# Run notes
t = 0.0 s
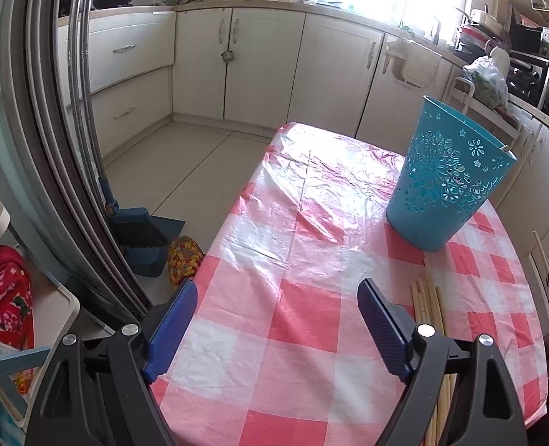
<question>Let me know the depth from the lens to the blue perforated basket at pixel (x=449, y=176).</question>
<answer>0.18 m</answer>
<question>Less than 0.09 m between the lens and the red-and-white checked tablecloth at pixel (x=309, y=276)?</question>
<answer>No</answer>
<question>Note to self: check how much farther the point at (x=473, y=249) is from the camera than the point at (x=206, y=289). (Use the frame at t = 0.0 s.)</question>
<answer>0.08 m</answer>
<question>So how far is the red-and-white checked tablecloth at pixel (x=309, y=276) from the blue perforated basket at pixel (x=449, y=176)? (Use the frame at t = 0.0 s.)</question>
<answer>0.17 m</answer>
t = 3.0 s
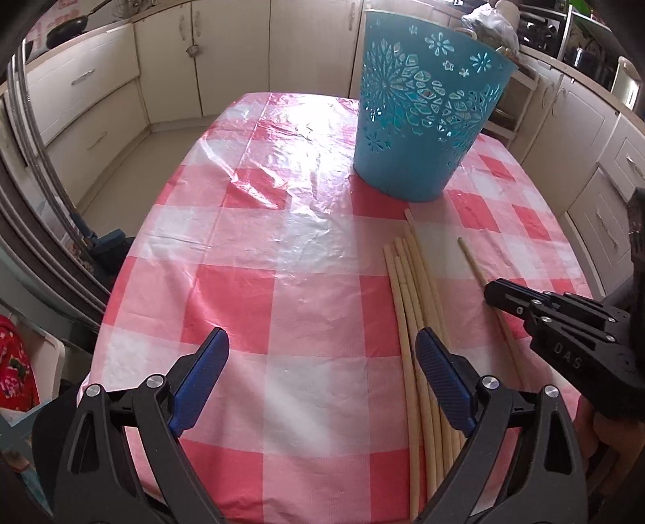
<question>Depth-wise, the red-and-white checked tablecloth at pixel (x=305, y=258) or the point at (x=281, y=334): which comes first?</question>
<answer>The point at (x=281, y=334)</answer>
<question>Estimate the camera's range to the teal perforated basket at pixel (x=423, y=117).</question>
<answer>0.14 m</answer>
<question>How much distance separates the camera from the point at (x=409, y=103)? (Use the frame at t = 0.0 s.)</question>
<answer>0.90 m</answer>
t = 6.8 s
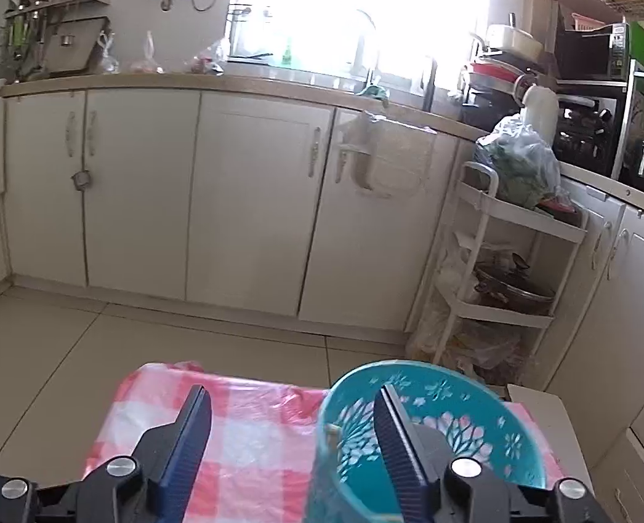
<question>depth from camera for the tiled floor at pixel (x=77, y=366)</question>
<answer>0.88 m</answer>
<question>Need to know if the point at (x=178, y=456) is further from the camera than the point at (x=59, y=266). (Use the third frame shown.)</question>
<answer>No</answer>
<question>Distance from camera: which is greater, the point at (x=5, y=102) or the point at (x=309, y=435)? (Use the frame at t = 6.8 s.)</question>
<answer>The point at (x=5, y=102)</answer>
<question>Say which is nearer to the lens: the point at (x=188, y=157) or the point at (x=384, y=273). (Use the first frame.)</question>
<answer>The point at (x=384, y=273)</answer>
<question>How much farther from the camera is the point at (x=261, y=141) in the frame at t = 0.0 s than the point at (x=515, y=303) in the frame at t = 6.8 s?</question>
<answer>0.33 m</answer>
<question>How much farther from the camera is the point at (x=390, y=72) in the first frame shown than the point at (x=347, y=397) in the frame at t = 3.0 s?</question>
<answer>0.71 m</answer>
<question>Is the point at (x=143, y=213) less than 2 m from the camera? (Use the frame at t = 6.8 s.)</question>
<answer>Yes</answer>
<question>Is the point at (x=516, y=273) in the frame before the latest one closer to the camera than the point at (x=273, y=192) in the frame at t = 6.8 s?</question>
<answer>Yes</answer>
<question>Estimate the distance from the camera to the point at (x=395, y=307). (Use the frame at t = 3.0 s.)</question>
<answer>0.15 m</answer>
